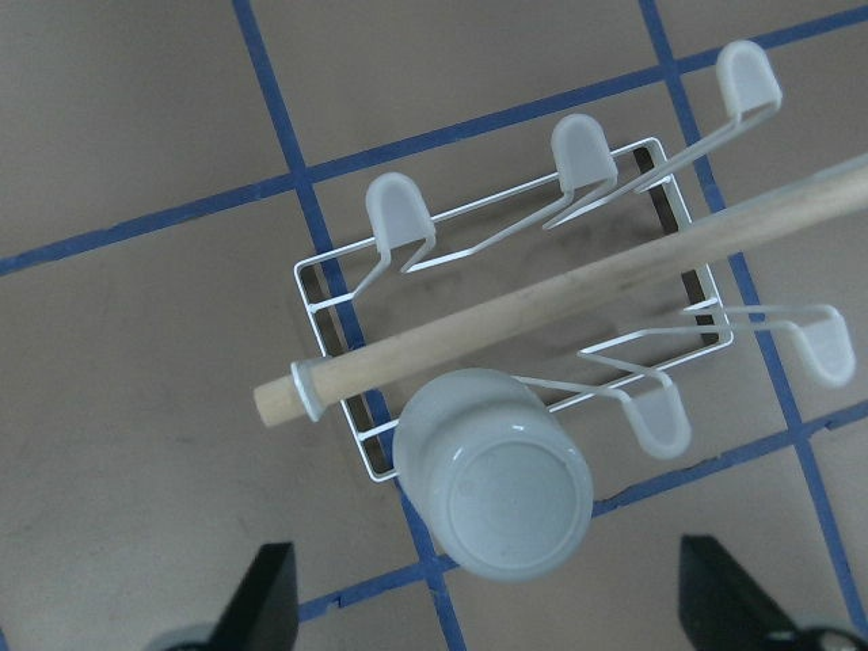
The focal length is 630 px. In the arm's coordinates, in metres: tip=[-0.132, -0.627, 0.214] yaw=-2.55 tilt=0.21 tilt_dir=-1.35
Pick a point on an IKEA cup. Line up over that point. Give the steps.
IKEA cup: pixel (495, 474)
Going straight down, the gripper lands at: (463, 518)
Error right in the picture: about 0.012 m
Error up in the picture: about 0.014 m
Picture right, in the arm's axes = (cos(yaw), sin(yaw)) = (cos(-2.55), sin(-2.55)) = (-0.830, -0.558)
Picture up, in the arm's axes = (-sin(yaw), cos(yaw)) = (0.558, -0.830)
Move = error right * picture right + error up * picture up = 0.012 * (-0.830, -0.558) + 0.014 * (0.558, -0.830) = (-0.002, -0.018) m
New position = tip + move = (-0.132, -0.627) + (-0.002, -0.018) = (-0.134, -0.645) m
Length of the move = sqrt((-0.002)^2 + (-0.018)^2) = 0.018 m
Lined up before moving (within 0.02 m)? 0.018 < 0.02, so yes
